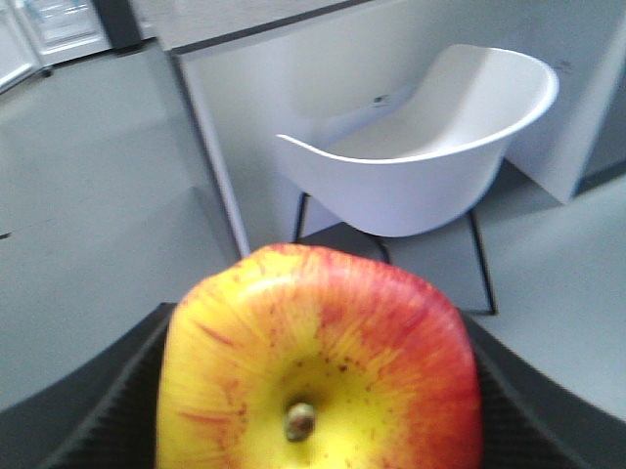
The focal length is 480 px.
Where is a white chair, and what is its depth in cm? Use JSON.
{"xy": [422, 166], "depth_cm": 82.2}
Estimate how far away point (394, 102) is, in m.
1.430
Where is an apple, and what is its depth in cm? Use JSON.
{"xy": [319, 361], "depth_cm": 9.5}
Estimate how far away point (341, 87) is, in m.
1.273
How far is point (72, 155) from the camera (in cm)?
214.4
